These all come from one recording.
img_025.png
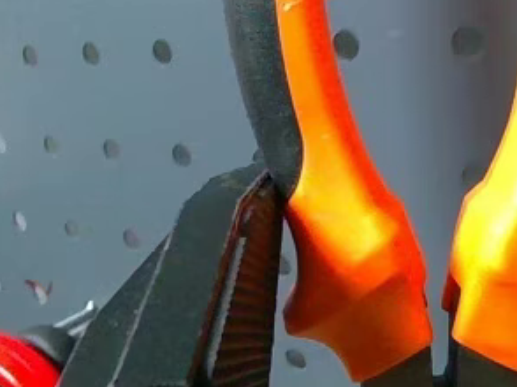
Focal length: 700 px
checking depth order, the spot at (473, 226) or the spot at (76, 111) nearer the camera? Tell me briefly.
The spot at (473, 226) sits closer.
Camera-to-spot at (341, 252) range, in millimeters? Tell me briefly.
It's 85 millimetres away.
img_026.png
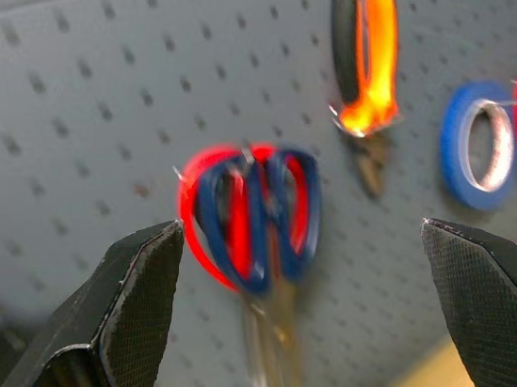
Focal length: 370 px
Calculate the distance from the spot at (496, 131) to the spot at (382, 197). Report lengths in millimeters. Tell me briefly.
142 millimetres
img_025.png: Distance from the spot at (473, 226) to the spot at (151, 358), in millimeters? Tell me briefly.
Close to 43 millimetres.
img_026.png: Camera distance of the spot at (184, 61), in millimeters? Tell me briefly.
Approximately 217 millimetres.
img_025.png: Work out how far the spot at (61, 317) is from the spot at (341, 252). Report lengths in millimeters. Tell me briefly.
Roughly 160 millimetres in a straight line.
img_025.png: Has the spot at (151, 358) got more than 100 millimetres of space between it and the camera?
no
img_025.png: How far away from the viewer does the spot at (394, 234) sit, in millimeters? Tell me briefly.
Roughly 84 millimetres.
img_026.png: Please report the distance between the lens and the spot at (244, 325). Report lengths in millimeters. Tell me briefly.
267 millimetres, roughly.
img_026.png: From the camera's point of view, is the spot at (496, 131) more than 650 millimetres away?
no
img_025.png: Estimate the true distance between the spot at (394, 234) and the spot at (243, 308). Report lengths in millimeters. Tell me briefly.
That's roughly 22 millimetres.
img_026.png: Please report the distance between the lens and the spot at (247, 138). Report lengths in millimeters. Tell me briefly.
242 millimetres, roughly.
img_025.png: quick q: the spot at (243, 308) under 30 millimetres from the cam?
no
